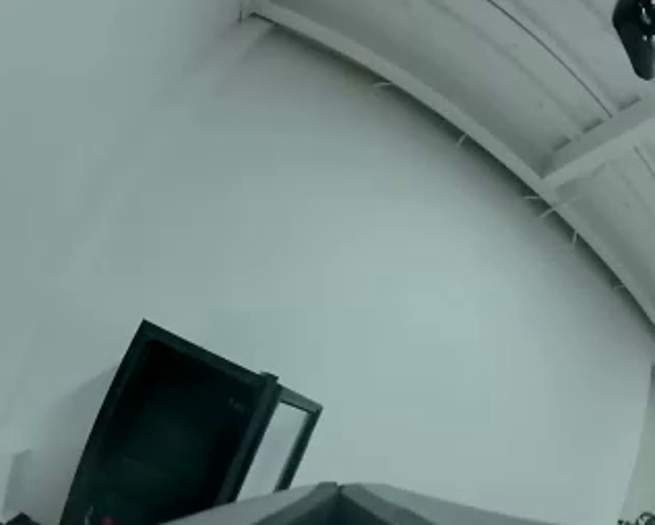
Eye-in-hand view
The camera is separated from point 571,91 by 1.4 metres.
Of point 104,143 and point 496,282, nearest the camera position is point 104,143.
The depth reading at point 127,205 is 1.2 metres.
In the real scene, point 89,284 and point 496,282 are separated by 1.9 metres, point to point.
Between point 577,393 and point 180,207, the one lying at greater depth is point 577,393.
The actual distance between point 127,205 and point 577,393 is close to 2.6 metres.
